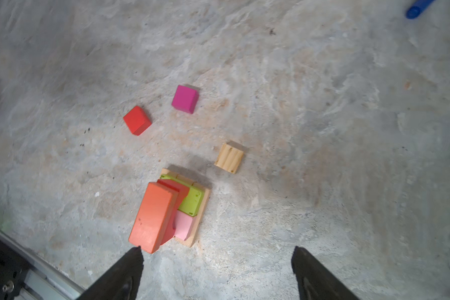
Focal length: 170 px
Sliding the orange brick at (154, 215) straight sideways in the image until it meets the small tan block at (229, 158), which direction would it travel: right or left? right
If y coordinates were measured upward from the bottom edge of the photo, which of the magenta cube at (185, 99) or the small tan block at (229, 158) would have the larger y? the magenta cube
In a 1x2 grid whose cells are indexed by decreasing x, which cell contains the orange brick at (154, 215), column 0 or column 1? column 1
